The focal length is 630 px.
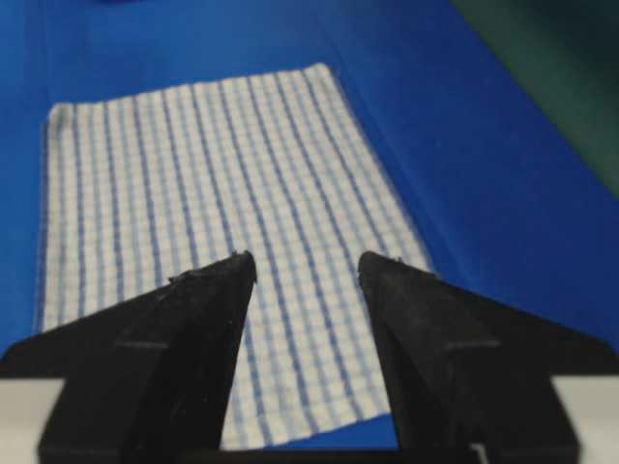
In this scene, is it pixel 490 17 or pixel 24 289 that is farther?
pixel 490 17

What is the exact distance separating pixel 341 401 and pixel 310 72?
1.134 ft

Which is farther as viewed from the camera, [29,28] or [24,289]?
[29,28]

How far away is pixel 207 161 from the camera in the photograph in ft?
1.735

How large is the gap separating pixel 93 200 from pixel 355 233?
0.211 metres

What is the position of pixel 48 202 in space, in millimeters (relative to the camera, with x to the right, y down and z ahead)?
(-205, -31, 503)

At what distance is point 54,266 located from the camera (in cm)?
45.9

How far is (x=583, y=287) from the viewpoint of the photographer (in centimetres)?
43.2

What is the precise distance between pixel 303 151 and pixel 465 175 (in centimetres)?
13.6

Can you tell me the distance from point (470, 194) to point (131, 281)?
0.266 m

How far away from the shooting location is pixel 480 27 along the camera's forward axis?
64.7 cm

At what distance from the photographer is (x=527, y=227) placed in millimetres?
470

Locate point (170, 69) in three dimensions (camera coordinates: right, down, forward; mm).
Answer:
(-133, -170, 620)

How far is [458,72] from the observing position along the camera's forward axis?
1.975 feet

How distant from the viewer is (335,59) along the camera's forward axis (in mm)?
623

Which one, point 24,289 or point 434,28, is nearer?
point 24,289

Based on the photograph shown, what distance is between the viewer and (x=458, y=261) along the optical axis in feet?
1.478

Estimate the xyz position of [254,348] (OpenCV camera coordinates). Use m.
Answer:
(-0.033, 0.070, 0.407)

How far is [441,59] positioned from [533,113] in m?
0.112

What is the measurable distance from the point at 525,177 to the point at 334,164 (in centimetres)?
15.5

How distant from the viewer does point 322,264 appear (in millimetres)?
452
